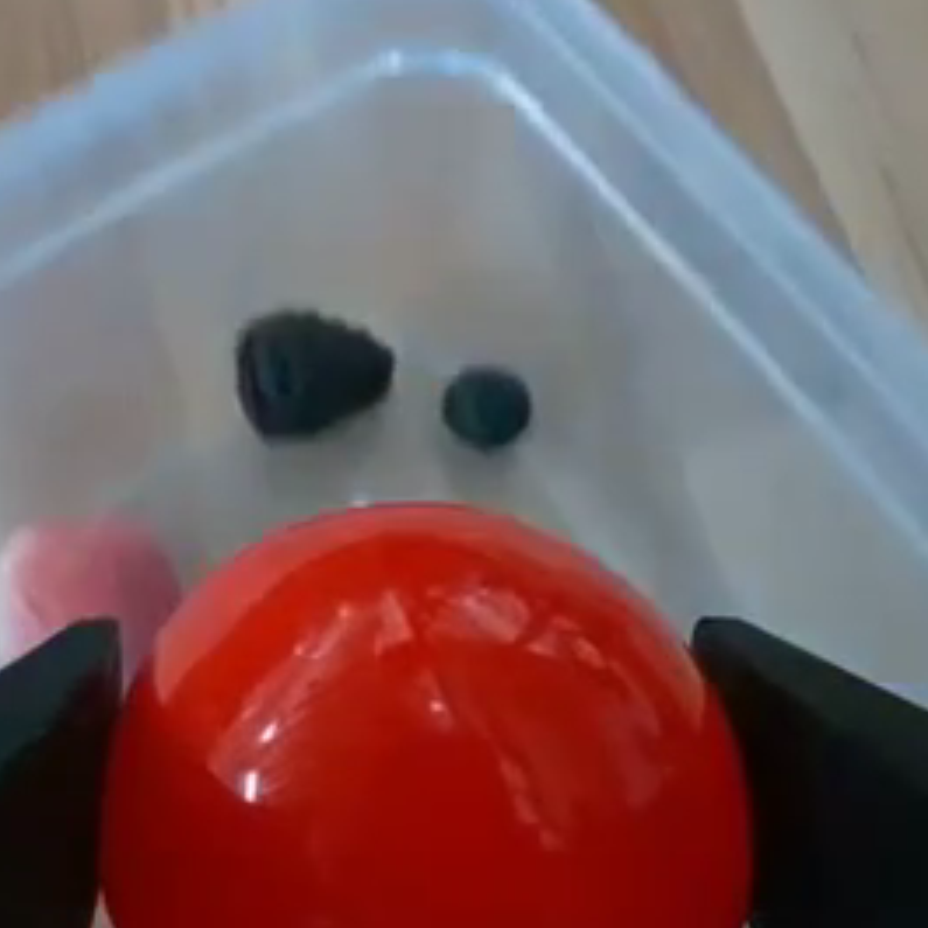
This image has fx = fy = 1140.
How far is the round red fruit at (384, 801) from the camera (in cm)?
9.1
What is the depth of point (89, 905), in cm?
9.1
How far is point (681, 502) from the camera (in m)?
0.20
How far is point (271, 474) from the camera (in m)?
0.21
